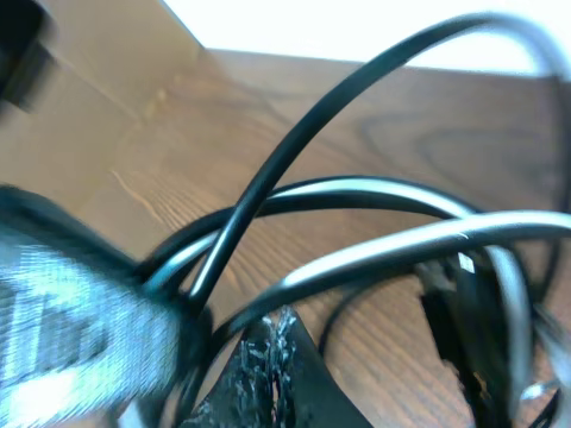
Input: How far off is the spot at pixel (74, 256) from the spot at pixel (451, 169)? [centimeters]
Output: approx. 38.3 cm
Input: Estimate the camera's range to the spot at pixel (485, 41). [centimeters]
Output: approx. 39.2 cm
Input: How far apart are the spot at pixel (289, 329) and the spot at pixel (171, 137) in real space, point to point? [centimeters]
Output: approx. 69.9 cm
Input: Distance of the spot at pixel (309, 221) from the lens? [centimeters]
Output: approx. 45.6 cm
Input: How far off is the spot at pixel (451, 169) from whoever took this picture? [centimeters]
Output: approx. 39.4 cm
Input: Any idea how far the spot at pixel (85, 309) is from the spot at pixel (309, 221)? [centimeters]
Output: approx. 38.8 cm
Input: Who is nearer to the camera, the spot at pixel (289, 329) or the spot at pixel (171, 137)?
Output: the spot at pixel (289, 329)
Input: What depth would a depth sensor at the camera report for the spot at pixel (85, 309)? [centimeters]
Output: approx. 7.4 cm
